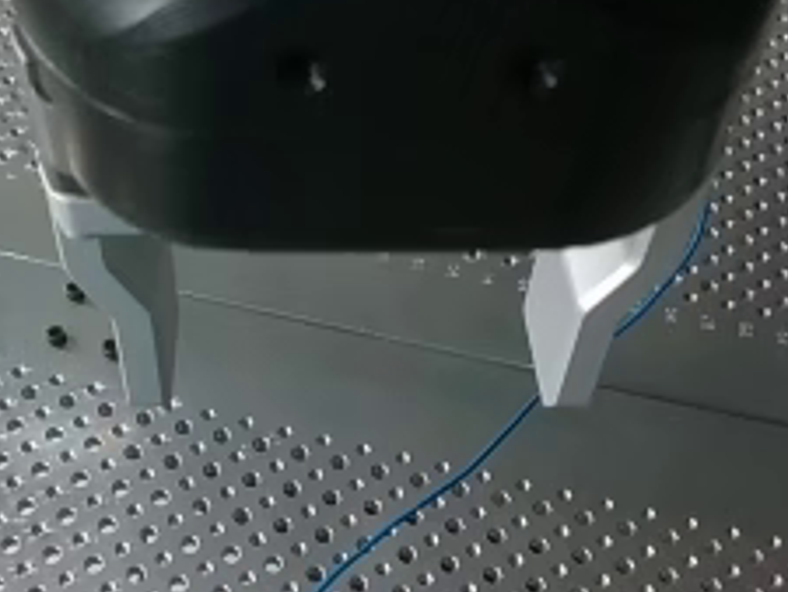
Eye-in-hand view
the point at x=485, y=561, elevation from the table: 0.0 cm.
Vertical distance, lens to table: 46.5 cm.
